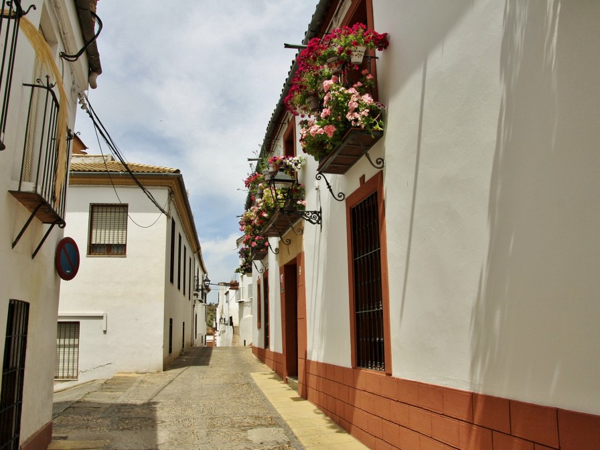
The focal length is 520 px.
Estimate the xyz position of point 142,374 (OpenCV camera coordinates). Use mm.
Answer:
(-3920, 3737, 12917)

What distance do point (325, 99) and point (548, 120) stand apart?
283 cm

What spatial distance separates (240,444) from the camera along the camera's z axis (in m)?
5.92

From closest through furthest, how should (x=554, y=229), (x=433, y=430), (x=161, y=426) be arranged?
(x=554, y=229)
(x=433, y=430)
(x=161, y=426)

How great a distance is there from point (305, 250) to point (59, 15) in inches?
197

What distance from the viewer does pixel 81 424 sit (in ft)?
23.2

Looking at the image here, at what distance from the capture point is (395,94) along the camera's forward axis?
5.13 metres

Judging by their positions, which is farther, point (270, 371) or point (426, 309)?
point (270, 371)

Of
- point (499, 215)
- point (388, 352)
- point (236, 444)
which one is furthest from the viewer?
point (236, 444)

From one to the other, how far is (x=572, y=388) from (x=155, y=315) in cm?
1211

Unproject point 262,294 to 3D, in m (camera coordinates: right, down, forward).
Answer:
(-1.06, 1.98, 14.72)

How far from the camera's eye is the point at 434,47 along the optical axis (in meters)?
4.34

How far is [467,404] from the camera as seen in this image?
3578 millimetres

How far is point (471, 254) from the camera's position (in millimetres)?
3640

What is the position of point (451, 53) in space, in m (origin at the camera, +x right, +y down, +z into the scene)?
(1.19, -1.34, 4.04)

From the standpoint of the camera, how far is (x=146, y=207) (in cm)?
1405

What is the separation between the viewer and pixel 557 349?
276 centimetres

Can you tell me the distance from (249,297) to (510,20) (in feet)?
87.3

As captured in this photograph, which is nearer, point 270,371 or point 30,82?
point 30,82

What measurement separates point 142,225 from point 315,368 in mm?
7811

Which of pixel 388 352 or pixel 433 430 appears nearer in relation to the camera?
pixel 433 430

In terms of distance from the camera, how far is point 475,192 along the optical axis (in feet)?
11.8

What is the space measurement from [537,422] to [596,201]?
125 centimetres
